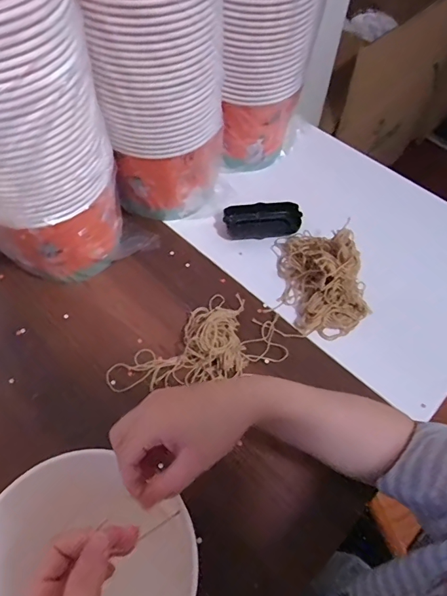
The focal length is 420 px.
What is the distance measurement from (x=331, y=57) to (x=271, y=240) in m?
0.64

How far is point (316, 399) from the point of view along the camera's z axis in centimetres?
34.8

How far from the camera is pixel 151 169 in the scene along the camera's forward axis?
0.54m

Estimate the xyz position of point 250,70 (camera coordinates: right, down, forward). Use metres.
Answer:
(0.034, -0.295, 0.548)

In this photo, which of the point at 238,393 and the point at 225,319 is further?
the point at 225,319

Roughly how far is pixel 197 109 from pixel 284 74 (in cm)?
15.3

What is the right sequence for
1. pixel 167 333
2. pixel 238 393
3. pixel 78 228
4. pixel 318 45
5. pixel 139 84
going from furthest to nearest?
pixel 318 45
pixel 167 333
pixel 78 228
pixel 139 84
pixel 238 393

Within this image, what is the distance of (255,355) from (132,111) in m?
0.32

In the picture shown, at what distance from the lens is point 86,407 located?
1.624ft

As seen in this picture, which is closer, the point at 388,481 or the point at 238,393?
the point at 238,393

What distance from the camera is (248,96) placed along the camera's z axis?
577mm

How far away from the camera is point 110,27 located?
393mm

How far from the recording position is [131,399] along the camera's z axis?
1.626 feet

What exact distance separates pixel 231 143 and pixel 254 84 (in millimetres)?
103

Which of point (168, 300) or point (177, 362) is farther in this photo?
point (168, 300)

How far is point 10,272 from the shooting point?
23.33 inches

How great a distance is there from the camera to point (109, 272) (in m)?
0.60

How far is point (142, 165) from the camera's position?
0.53m

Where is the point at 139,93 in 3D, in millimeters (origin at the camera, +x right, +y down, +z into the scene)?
(-89, -218, 451)

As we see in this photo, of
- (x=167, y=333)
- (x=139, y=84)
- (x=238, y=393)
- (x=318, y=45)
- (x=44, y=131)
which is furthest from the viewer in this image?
(x=318, y=45)

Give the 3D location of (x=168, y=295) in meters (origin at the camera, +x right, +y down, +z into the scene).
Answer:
(-0.076, -0.003, 0.581)

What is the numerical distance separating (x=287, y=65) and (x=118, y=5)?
25.4 cm

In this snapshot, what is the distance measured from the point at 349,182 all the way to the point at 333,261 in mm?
323
